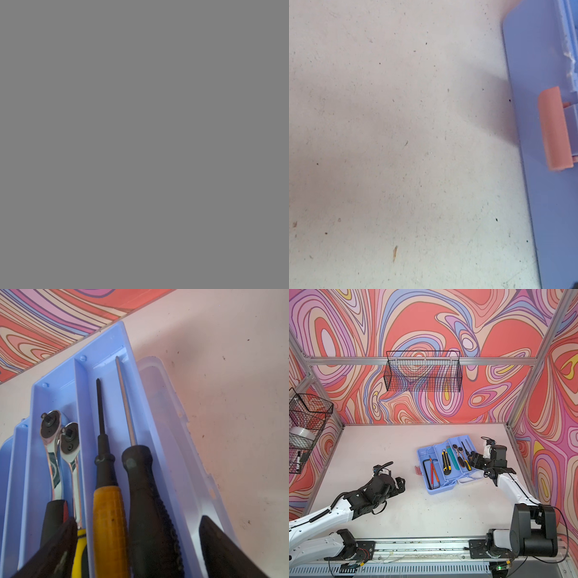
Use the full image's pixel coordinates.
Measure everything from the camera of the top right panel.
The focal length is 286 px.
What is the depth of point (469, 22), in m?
0.26
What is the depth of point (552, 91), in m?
0.18
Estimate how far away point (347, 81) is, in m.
0.20
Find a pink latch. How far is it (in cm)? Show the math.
Location: (555, 129)
Edge pixels: (543, 91), (565, 168)
Size in pixels = sqrt((565 - 543)^2 + (168 - 91)^2) = 80 px
True size: about 4.7 cm
Distance = focal length * true size / size in pixels = 286 * 4.7 / 80 = 16.8 cm
